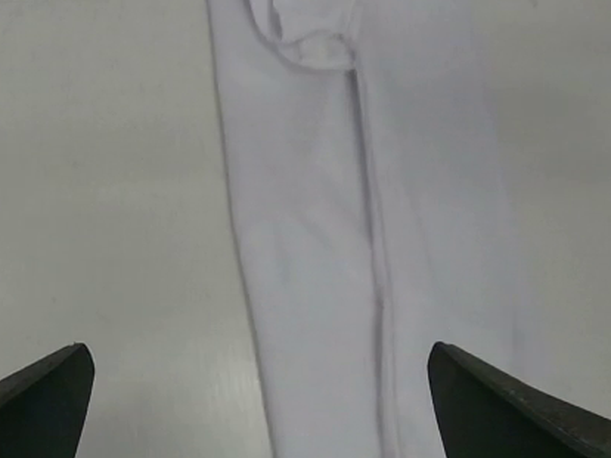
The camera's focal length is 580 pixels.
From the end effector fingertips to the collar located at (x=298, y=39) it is 30.2 centimeters.
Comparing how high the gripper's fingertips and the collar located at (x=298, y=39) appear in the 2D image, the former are lower.
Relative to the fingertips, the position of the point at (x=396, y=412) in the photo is lower.
